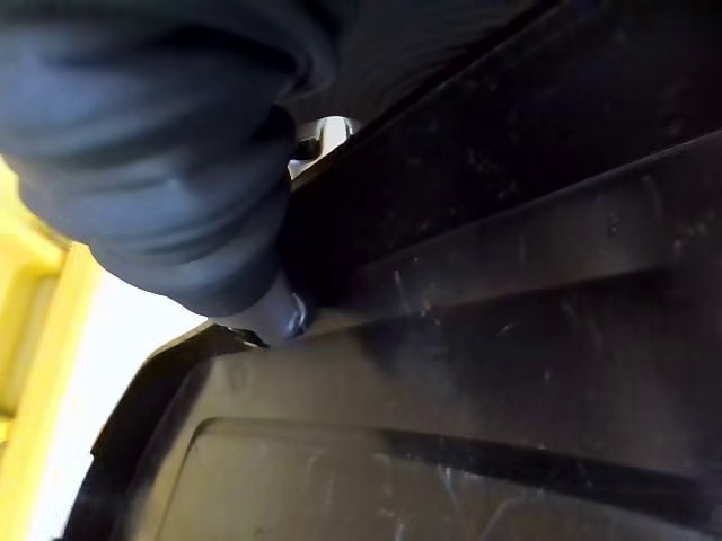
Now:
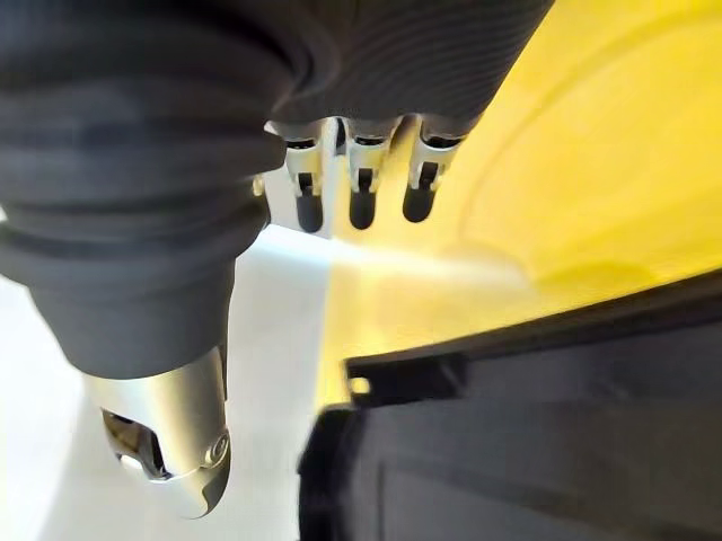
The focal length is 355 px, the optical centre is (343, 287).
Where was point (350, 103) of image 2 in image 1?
on the gripper
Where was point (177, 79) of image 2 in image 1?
on the gripper
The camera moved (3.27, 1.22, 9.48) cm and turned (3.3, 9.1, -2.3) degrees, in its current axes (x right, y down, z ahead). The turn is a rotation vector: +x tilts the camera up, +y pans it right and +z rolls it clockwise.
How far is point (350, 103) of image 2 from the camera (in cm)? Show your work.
Same point in image 1: it moves with the camera, so can't triangulate
Estimated depth: about 8.5 cm
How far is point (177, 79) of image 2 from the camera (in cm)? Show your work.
Same point in image 1: it moves with the camera, so can't triangulate
Estimated depth: about 4.7 cm
